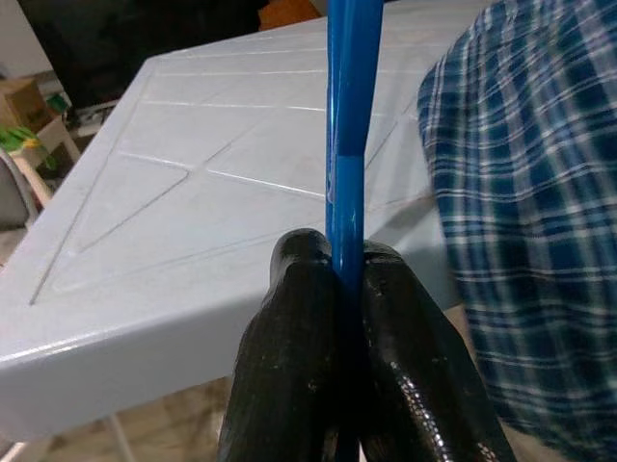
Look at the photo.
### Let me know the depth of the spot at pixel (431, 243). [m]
Approximately 0.167 metres.

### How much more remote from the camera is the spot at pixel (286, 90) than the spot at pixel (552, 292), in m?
0.248 metres more distance.

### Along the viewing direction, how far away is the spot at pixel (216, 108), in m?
That's 0.382 metres.

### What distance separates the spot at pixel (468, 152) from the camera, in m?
That's 0.188 metres.

